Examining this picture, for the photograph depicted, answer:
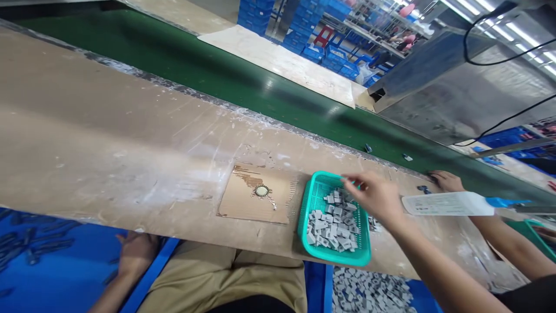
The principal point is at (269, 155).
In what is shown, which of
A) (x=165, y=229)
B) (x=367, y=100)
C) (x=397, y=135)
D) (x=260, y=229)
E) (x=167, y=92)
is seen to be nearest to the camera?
(x=165, y=229)

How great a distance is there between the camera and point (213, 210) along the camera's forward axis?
0.879ft

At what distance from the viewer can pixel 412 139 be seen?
0.806 m

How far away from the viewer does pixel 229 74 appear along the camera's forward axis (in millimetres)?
495

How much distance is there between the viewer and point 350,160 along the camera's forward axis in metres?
0.478

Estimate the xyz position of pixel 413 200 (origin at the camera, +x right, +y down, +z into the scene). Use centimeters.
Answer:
(44.8, 18.4, 43.0)

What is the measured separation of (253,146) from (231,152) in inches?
2.51

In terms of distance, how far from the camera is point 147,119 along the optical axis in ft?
1.037

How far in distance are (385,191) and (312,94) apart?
593 mm

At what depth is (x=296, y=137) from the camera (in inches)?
17.58

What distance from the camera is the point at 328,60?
242.6 centimetres

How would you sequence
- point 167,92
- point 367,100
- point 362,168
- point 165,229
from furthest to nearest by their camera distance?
1. point 367,100
2. point 362,168
3. point 167,92
4. point 165,229

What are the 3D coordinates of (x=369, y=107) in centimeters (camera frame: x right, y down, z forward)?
(57.5, -38.0, 80.3)

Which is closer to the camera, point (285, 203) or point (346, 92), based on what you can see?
point (285, 203)

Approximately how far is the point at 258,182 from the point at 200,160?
14.5 cm

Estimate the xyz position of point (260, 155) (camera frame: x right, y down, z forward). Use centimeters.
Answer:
(-2.7, -0.2, 36.4)

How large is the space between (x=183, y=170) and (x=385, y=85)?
3.833 feet

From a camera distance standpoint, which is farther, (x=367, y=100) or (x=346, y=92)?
(x=367, y=100)

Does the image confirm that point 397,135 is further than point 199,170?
Yes

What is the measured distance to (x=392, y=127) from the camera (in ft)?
2.541

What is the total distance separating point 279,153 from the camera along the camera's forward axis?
0.388 m

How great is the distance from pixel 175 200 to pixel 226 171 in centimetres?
11.4

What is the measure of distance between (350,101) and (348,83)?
31.7cm
